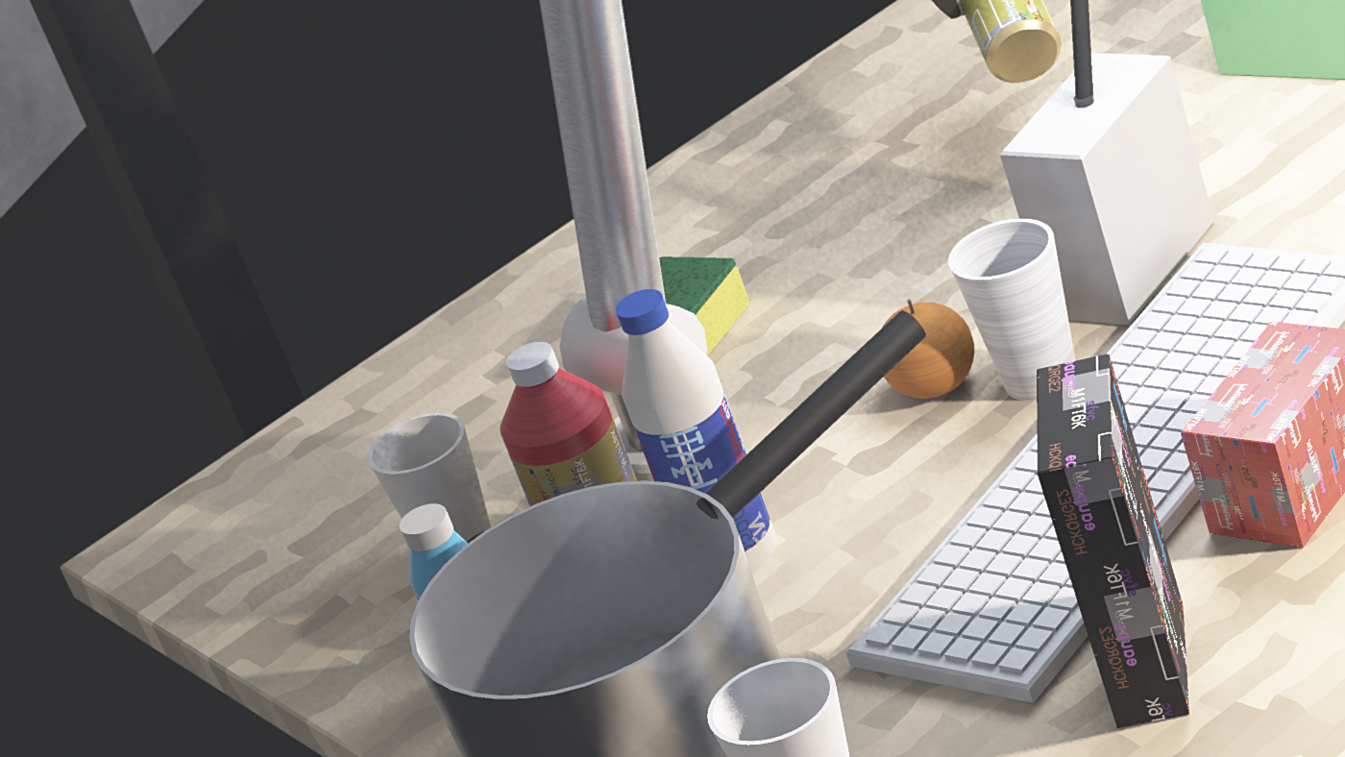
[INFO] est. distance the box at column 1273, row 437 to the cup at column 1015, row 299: 0.25 m
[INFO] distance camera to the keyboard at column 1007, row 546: 2.15 m
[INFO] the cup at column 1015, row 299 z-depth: 2.26 m
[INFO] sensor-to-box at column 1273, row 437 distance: 2.06 m
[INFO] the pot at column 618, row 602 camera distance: 2.20 m
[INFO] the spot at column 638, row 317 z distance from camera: 2.16 m
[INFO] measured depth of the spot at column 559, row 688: 2.20 m
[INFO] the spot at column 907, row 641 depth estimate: 2.11 m
